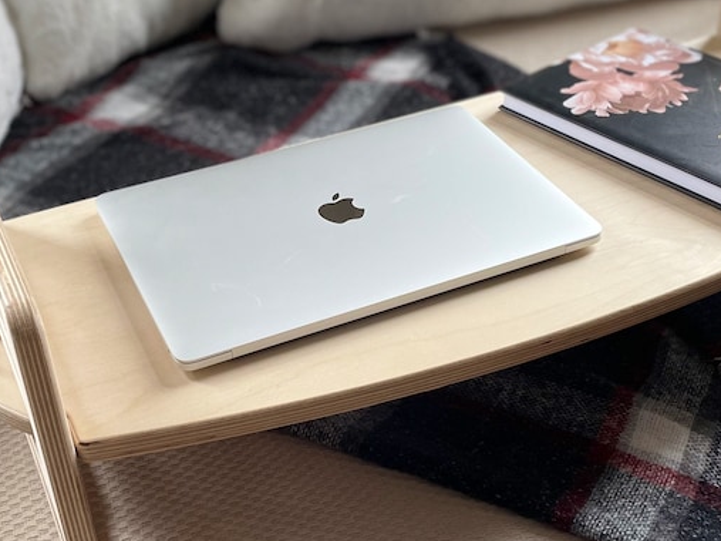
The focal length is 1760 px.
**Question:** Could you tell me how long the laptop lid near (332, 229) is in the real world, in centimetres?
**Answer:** Roughly 29.1 centimeters.

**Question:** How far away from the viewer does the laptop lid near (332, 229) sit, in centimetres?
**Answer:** The laptop lid near (332, 229) sits about 117.9 centimeters away.

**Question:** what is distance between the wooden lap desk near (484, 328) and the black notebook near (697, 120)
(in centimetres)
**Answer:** My estimate is 28.2 centimeters.

